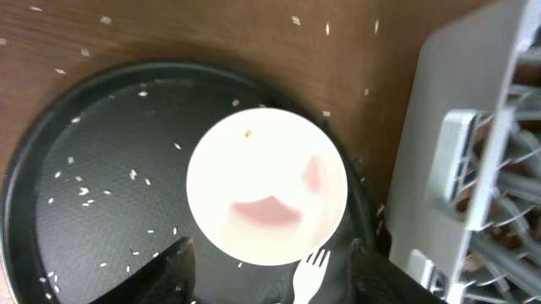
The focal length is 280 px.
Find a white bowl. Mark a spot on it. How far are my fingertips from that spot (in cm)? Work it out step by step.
Where the fingertips would meet: pixel (267, 252), depth: about 9.5 cm
White bowl: pixel (266, 198), depth: about 22.7 cm
Ahead = object depth - fingertip depth = 22.7 - 9.5 = 13.2 cm
Right of the fingertips: about -0.1 cm
Down from the fingertips: about 0.4 cm
Total distance = sqrt(ahead^2 + right^2 + down^2) = sqrt(13.2^2 + (-0.1)^2 + 0.4^2) = 13.2 cm
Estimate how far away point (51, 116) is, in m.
0.254
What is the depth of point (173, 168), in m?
0.260
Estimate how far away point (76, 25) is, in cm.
25.9
